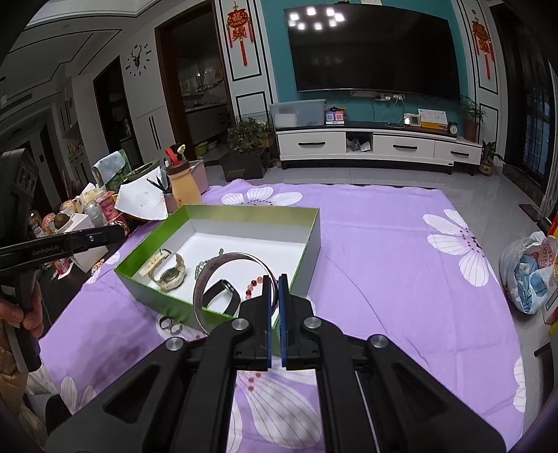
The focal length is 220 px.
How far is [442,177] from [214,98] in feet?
13.14

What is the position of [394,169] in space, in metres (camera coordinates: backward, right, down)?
(-1.687, 1.071, -0.522)

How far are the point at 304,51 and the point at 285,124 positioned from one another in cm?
78.8

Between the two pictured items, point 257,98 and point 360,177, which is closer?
point 360,177

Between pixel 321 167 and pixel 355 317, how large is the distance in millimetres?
1816

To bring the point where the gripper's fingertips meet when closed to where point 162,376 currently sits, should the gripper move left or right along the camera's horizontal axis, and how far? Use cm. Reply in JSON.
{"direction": "left", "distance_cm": 3.7}

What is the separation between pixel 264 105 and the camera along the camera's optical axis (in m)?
1.92

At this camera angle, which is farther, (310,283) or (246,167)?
(246,167)

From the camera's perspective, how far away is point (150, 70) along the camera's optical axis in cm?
184.1

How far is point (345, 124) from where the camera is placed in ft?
5.48

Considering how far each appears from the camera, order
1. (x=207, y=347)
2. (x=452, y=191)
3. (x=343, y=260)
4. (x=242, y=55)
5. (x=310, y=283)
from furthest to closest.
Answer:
(x=242, y=55), (x=452, y=191), (x=343, y=260), (x=310, y=283), (x=207, y=347)

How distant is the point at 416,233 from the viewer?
0.34 metres

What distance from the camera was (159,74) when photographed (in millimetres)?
1869

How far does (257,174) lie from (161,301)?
1.75 m

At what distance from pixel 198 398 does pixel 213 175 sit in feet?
7.62

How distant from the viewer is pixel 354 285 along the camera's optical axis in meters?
0.28

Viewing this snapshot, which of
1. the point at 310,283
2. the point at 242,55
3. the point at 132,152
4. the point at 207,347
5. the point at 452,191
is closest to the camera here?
the point at 207,347

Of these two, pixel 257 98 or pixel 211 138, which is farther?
pixel 211 138

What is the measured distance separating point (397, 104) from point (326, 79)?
0.71 meters

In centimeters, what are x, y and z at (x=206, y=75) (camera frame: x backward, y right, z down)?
(-327.2, -135.7, -295.1)

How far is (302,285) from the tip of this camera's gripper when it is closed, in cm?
12.9

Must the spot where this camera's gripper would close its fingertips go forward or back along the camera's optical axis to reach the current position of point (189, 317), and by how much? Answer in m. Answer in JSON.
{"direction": "forward", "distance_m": 0.098}

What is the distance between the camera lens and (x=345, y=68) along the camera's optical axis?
1480 mm

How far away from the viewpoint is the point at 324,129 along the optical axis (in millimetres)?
1644

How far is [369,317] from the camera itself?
23.1 cm

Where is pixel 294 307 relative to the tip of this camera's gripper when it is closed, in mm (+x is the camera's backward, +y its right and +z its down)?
(37, 7, 0)

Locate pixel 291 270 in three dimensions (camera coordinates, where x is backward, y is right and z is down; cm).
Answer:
(-32.0, 2.3, 6.7)
